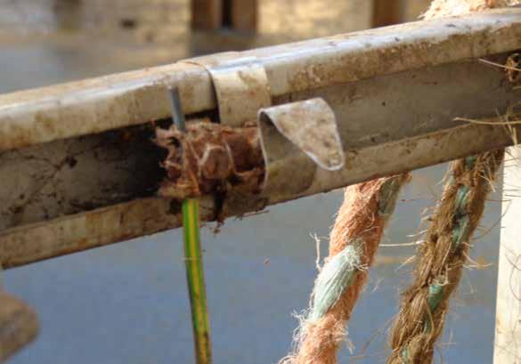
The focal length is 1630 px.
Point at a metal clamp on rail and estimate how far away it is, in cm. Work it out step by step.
Pixel: (277, 125)
Edge pixels: (211, 56), (321, 172)
Size in pixels = sqrt((321 - 211)**2 + (172 - 56)**2) = 160 px
Real size ~ 6.0 cm
Distance = focal length * real size / size in pixels = 1630 * 6.0 / 160 = 61.1 cm
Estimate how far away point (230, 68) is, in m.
0.620
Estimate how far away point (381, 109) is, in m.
0.682
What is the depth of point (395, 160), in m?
0.686
